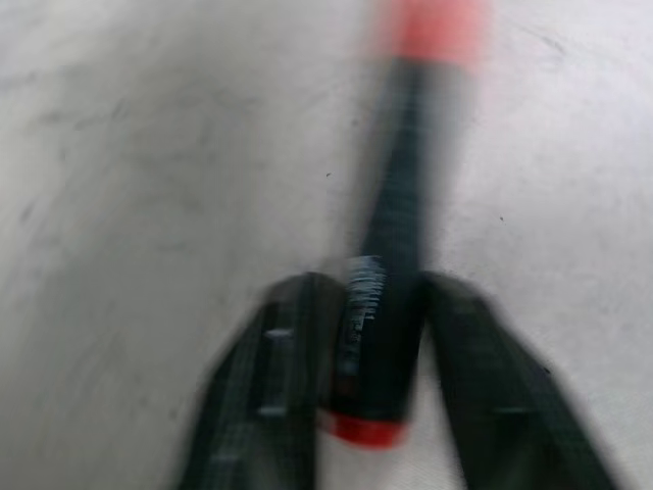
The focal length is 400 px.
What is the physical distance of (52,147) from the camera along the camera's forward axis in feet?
0.375

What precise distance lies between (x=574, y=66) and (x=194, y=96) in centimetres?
11.3

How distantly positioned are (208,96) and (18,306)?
0.075m

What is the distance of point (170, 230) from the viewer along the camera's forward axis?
105 millimetres

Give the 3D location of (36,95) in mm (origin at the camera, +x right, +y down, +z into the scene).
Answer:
(-86, -45, 120)

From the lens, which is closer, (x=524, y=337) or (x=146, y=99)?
(x=524, y=337)

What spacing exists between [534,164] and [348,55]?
0.202 feet

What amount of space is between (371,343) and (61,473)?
0.075 meters

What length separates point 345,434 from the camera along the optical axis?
8.9 cm

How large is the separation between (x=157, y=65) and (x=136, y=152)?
30 millimetres

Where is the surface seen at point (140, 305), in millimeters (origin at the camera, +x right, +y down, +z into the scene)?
(-45, 15, 99)

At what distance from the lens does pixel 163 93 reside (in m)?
0.118

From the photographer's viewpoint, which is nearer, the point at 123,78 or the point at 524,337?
the point at 524,337

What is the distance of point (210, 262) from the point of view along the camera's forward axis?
0.103m

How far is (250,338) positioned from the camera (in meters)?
0.072

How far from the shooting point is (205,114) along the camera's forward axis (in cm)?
11.5

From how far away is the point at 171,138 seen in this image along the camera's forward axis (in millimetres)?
113

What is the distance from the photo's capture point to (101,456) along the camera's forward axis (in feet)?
0.293

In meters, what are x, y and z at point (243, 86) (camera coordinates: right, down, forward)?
(-0.023, -0.047, 0.118)

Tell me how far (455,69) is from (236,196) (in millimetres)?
72
